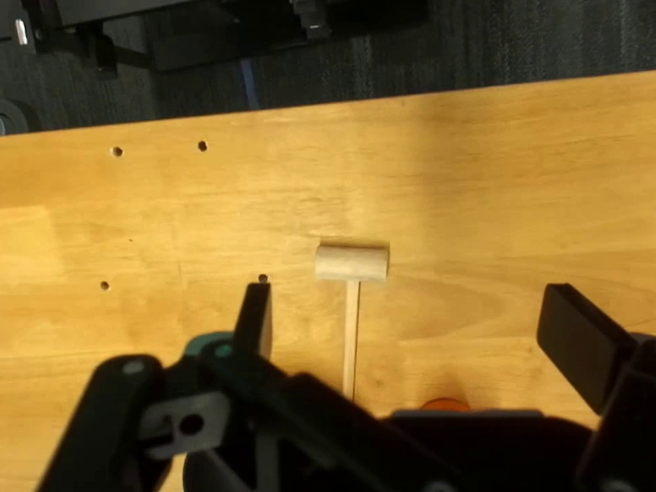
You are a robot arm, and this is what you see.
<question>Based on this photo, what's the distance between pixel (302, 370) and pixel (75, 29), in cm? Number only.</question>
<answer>38.2</answer>
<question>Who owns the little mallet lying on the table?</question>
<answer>The photo can't tell me who owns the mallet.</answer>
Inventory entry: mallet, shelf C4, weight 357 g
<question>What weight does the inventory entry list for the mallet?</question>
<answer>357 g</answer>
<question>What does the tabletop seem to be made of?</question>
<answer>Pale, varnished wood</answer>
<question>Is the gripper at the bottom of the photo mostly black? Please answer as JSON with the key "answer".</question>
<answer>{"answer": "yes"}</answer>
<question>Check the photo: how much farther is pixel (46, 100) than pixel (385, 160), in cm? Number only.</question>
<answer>86.1</answer>
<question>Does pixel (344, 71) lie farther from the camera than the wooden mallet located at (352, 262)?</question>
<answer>Yes</answer>
